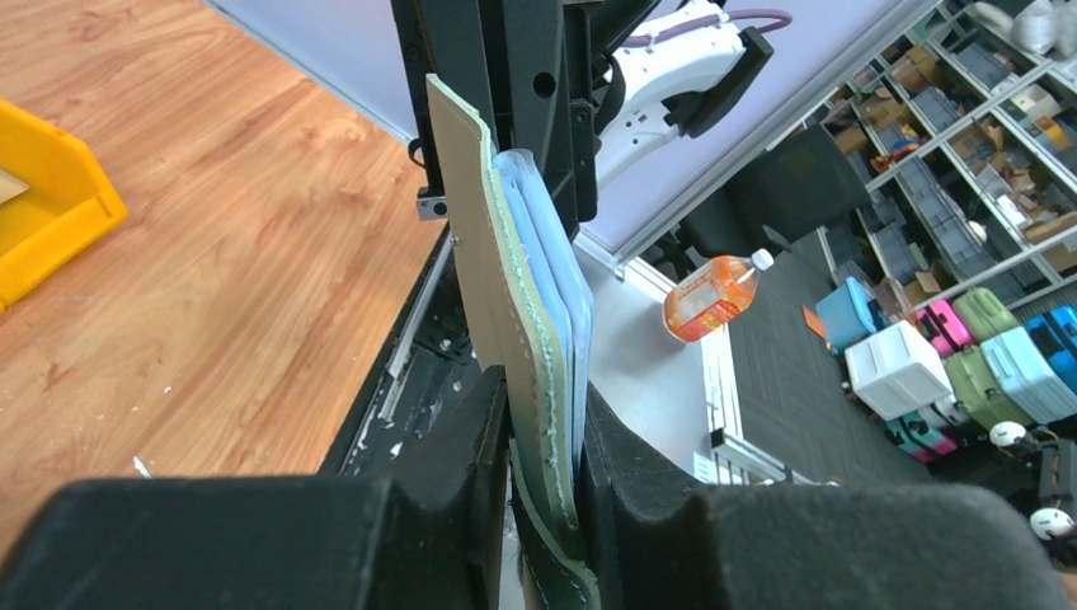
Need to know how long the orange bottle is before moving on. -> Estimated 20.4cm.
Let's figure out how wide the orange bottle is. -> 9.4cm wide.
